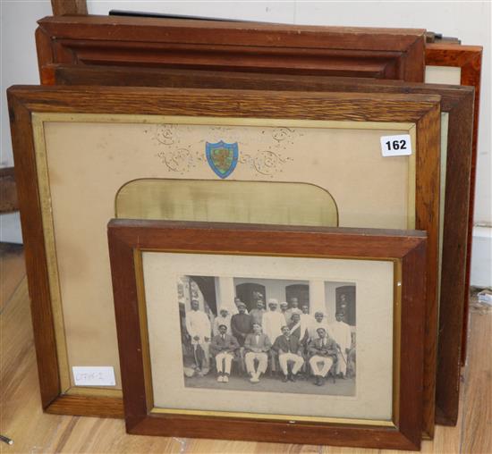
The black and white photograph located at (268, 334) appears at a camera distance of 1.8 m.
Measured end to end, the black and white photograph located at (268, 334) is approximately 0.2 m.
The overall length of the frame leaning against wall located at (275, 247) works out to 0.4 m.
